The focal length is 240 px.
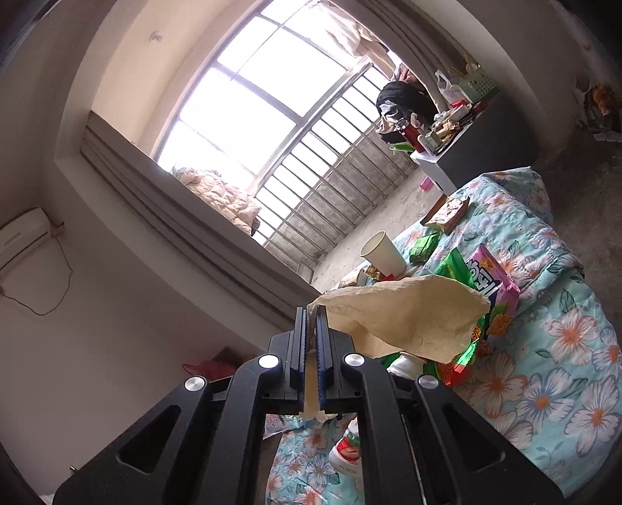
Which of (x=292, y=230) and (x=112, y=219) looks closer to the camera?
(x=112, y=219)

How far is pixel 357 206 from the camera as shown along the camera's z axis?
2408 mm

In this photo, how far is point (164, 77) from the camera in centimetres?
177.6

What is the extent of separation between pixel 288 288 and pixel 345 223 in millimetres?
1244

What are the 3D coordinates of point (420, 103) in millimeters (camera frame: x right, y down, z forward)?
(683, -933, 1119)

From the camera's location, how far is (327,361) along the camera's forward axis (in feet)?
0.265

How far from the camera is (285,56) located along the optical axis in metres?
1.821

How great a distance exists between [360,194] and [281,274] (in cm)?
133.0

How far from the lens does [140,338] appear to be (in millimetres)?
1358

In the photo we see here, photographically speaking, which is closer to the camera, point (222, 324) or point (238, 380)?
point (238, 380)

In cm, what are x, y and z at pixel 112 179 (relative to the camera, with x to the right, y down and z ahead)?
(-136.2, -53.9, 118.1)

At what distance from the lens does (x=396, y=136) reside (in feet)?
4.915

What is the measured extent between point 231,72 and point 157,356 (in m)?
2.788

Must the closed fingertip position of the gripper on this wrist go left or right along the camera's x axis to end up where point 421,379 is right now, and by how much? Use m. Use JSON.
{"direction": "right", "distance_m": 0.036}

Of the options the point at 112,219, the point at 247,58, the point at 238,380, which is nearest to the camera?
the point at 238,380

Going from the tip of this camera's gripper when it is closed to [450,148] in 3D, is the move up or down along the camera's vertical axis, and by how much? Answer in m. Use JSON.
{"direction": "up", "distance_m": 0.487}

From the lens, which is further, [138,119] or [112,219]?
[138,119]

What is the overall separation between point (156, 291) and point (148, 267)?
16.7 cm

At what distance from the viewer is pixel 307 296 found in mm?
1551

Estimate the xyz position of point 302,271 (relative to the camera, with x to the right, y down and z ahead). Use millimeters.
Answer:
(-69, 161, 2638)

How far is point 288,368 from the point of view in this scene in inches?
3.16

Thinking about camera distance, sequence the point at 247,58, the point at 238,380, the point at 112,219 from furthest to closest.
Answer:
the point at 247,58
the point at 112,219
the point at 238,380

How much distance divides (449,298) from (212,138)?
2843 millimetres

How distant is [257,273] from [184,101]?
7.666 ft

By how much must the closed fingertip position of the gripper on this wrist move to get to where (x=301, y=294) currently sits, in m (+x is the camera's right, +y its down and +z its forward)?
(-0.044, 0.208, 1.419)

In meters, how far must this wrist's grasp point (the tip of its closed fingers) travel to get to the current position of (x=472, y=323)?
0.113

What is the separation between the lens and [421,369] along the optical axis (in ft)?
0.814
